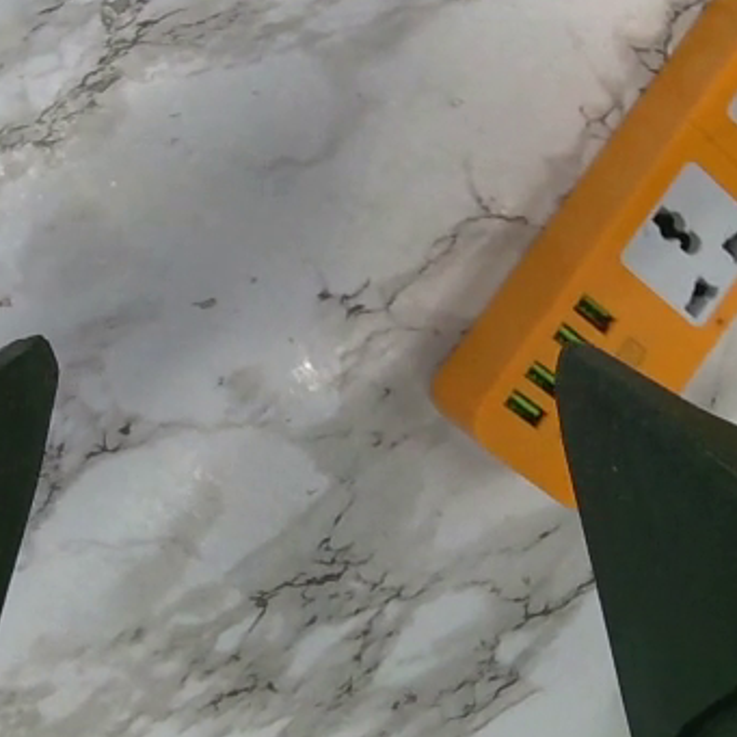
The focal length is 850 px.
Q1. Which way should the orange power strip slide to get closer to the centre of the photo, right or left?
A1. Left.

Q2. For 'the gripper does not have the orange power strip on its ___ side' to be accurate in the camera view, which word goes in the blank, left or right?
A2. Left.

